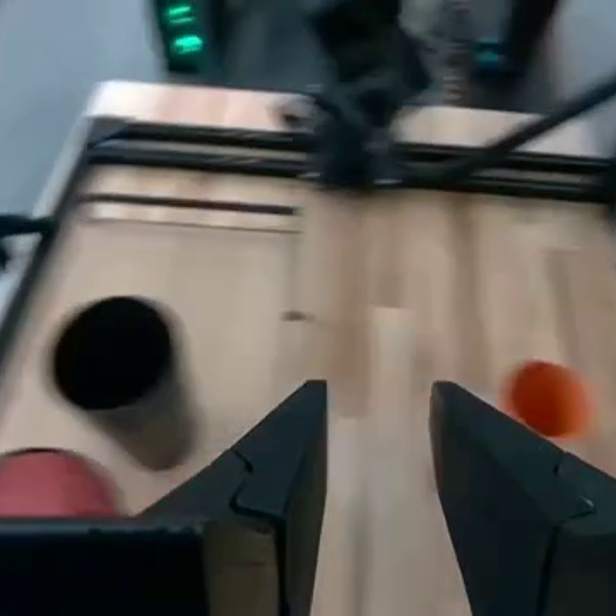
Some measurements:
Q: Is the black cup less than 60 cm from where the fingers end?
A: yes
